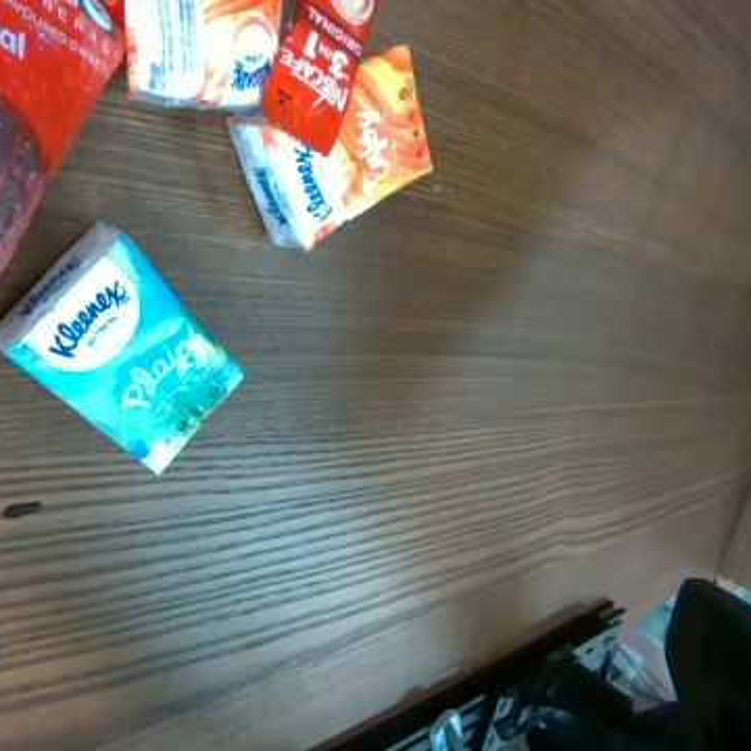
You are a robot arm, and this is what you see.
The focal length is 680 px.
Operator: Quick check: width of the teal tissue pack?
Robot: 4.9 cm
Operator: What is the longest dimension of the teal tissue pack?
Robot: 7.2 cm
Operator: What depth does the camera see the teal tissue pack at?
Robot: 20.9 cm
